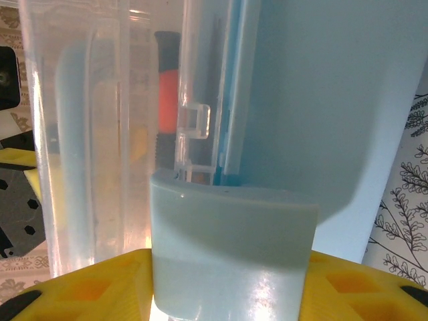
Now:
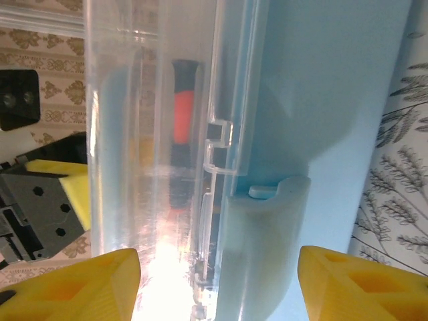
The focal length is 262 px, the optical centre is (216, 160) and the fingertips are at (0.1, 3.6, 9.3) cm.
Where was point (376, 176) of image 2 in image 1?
[409, 172]
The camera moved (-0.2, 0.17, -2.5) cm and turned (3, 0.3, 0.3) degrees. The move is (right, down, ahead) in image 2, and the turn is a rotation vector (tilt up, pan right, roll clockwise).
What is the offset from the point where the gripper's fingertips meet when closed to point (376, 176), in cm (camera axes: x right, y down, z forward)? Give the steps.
Match in image 1: (409, 172)
Lens distortion: small
Corrected for the turn = (409, 172) rotated by (-3, -0.3, -0.3) degrees = (408, 185)
Disparity in x = 408 - 376 = 32 px
Pixels from centre = 408 - 216 = 192 px
Depth = (focal length · move right - pixels from centre · move ahead) / disparity = (262 · (-0.2) - 192 · (-2.5)) / 32 = (-52.4 - (-480)) / 32 = 427.6 / 32 = 13.4 cm
Right of the camera = (x - centre x) · depth / focal length = (376 - 216) · 13.4 / 262 = 8.2 cm
Down from the camera = (y - centre y) · depth / focal length = (176 - 160) · 13.4 / 262 = 0.8 cm
From the fingertips = (right, down, depth) - fingertips = (8.2, 0.8, 13.4) - (0.1, 3.6, 9.3) = (8.1, -2.8, 4.1) cm
Is that point where the fingertips would close? no
